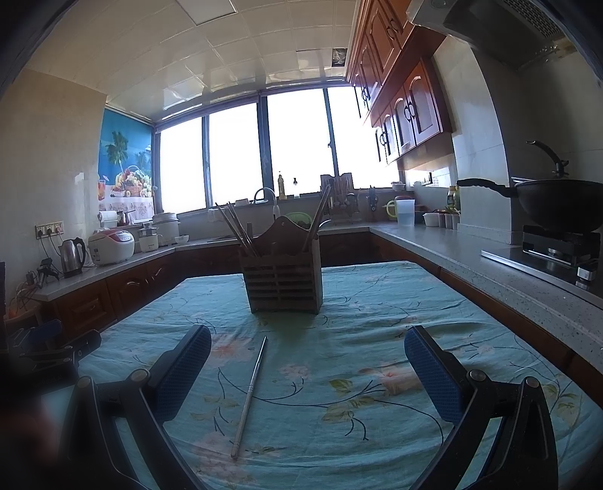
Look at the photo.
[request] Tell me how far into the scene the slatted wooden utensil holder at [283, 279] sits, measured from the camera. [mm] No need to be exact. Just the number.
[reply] 406
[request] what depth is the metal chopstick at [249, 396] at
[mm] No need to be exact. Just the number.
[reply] 207
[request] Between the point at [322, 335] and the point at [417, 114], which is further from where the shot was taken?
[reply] point at [417, 114]
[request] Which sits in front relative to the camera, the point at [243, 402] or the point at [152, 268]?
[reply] point at [243, 402]
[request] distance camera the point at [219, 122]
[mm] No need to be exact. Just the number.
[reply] 1919
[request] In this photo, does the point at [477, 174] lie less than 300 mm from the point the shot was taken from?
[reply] No.
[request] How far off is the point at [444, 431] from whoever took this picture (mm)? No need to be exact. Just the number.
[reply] 124
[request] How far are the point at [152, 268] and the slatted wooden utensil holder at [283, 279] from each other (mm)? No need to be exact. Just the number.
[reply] 1232
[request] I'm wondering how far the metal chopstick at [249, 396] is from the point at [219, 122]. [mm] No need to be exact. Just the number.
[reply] 2418
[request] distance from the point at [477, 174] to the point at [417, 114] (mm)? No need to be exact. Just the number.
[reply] 533
